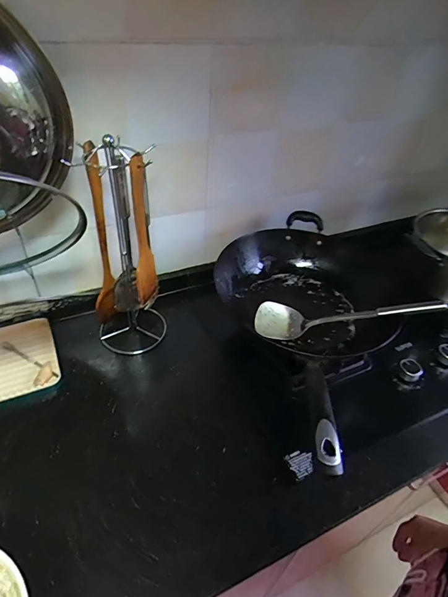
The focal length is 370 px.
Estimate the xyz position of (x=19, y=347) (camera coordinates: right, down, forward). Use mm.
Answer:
(-404, 97, 740)

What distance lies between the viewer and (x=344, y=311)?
77.9 cm

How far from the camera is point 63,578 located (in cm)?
48.1

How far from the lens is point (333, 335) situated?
28.62 inches

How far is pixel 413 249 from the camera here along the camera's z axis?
728 mm

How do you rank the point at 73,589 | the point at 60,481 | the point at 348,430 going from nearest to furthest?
1. the point at 73,589
2. the point at 60,481
3. the point at 348,430

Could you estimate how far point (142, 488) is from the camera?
569 mm

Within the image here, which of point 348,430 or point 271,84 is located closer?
point 348,430

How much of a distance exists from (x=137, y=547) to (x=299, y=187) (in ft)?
3.629

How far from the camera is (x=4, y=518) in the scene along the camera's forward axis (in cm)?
52.1

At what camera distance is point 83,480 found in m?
0.571

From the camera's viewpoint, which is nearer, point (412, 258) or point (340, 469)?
point (340, 469)

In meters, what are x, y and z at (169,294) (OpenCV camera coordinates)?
(-0.131, -0.010, 0.899)

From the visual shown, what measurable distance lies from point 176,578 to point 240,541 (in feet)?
0.314

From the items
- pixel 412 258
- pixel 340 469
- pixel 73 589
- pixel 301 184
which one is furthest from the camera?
pixel 301 184

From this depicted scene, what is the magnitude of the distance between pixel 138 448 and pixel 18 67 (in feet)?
1.858

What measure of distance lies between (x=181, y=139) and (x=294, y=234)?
31.1cm

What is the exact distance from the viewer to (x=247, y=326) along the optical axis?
70.3cm

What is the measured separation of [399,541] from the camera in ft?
1.956

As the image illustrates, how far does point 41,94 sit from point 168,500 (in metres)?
0.597

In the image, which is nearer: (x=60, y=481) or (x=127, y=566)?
(x=127, y=566)

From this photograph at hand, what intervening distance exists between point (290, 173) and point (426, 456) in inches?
34.87

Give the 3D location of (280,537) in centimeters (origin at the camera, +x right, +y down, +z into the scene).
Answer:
(7.9, 33.8, 52.9)
